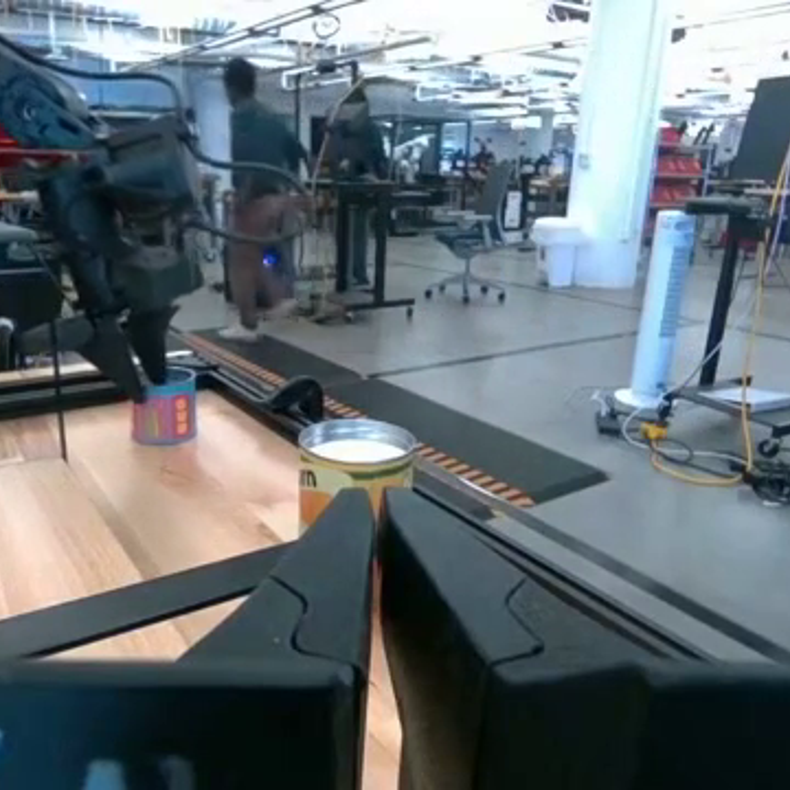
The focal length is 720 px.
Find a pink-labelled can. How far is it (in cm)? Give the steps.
Pixel: (163, 418)
Opposite edges: (134, 405), (196, 405)
Size in the image = 196 - 134 = 62 px
Actual size ~ 5.6 cm
Depth = focal length * actual size / size in the image = 720 * 5.6 / 62 = 65.0 cm
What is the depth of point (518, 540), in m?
0.462
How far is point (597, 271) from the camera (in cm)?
504.2
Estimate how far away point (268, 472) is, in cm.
59.9
